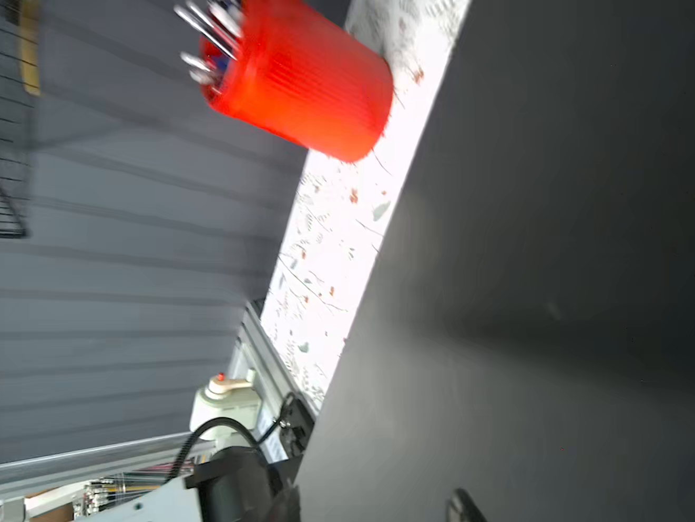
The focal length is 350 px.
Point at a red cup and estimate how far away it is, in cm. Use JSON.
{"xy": [305, 84], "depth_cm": 29.9}
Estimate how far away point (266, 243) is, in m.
0.57
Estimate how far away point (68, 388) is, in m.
0.51
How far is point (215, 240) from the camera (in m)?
0.52
